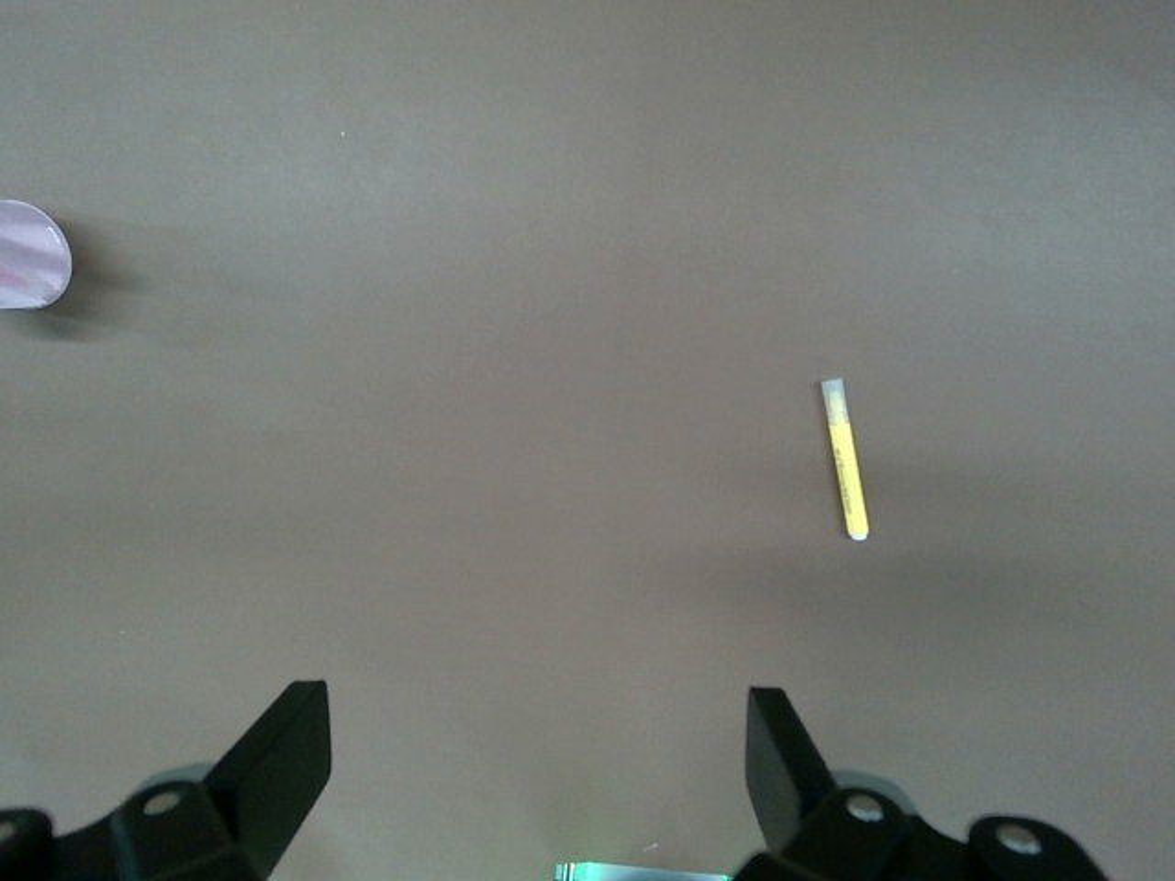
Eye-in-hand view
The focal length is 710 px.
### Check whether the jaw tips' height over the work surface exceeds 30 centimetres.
Yes

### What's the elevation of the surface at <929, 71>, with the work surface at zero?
0 centimetres

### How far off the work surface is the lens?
55 centimetres

